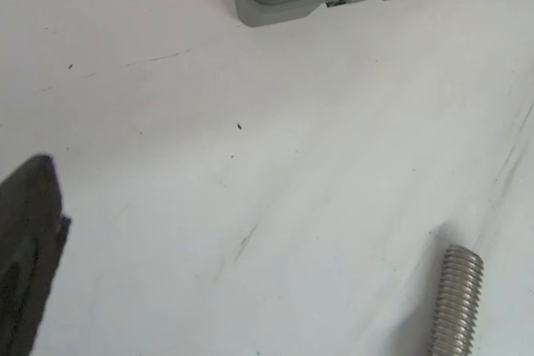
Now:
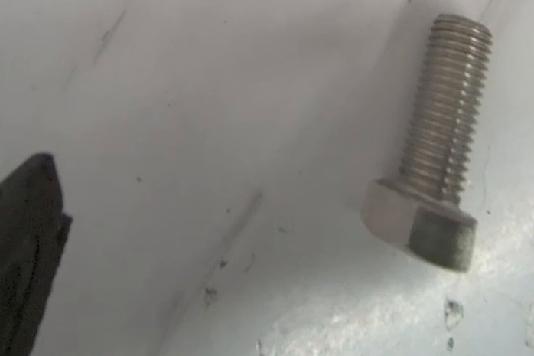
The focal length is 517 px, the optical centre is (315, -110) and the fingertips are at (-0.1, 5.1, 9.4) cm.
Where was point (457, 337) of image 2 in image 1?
out of view
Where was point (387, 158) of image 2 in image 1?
[417, 349]
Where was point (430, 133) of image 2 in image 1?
[446, 333]
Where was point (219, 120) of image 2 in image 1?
[310, 311]
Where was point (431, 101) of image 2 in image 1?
[447, 308]
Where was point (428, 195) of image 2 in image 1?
out of view
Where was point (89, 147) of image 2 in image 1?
[229, 326]
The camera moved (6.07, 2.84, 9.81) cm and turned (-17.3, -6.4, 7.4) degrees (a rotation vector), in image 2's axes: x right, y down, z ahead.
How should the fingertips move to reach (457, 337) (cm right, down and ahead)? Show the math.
Same point in image 1: out of view, so can't triangulate
Depth by eye ≈ 12.6 cm
Right of the camera ≈ 3.5 cm
Down from the camera ≈ 10.2 cm
Offset = (right, down, depth) − fingertips = (3.5, 10.2, 12.6) − (-0.1, 5.1, 9.4) = (3.6, 5.1, 3.2) cm
Between the fingers? no
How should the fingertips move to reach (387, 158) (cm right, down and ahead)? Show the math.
Same point in image 1: (417, 349)
Lens distortion: small
Without the rotation = (417, 349) rotated by (17.3, 6.4, -7.4) degrees = (495, 116)
Parallax in x = 495 − 387 = 108 px
Pixels from centre = 495 − 315 = 180 px
Depth = (focal length × move right − pixels from centre × move ahead) ÷ parallax = (517 × 6.07 − 180 × 9.81) ÷ 108 = (3138.19 − 1765.8) ÷ 108 = 1372.39 ÷ 108 = 12.7 cm
Right of the camera ≈ 1.8 cm
Down from the camera ≈ 6.2 cm
Offset = (right, down, depth) − fingertips = (1.8, 6.2, 12.7) − (-0.1, 5.1, 9.4) = (1.9, 1.1, 3.3) cm
Between the fingers? no
